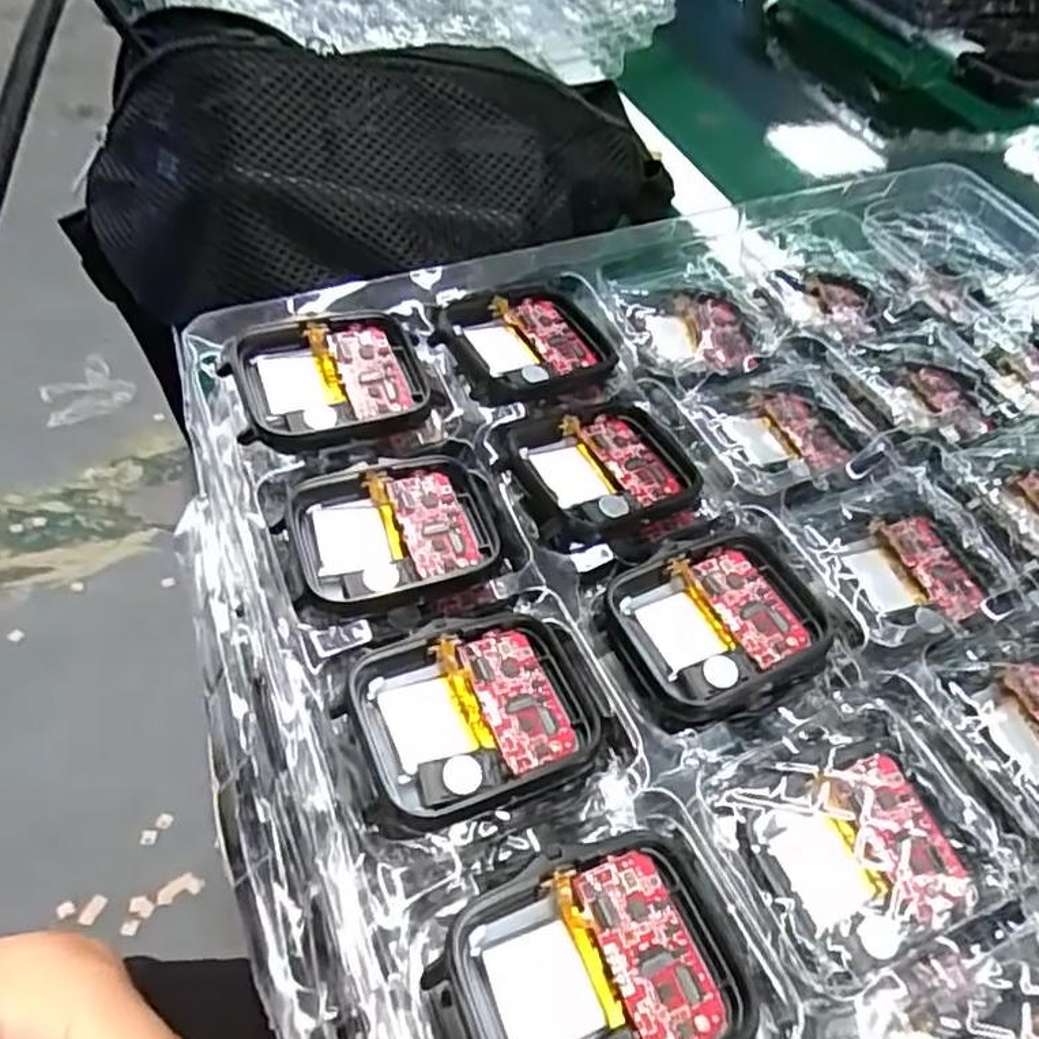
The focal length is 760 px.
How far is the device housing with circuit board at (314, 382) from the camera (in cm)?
19.2
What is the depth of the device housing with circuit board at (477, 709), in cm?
14.8
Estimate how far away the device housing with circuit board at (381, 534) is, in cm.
17.5
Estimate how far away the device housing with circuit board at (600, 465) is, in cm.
19.3
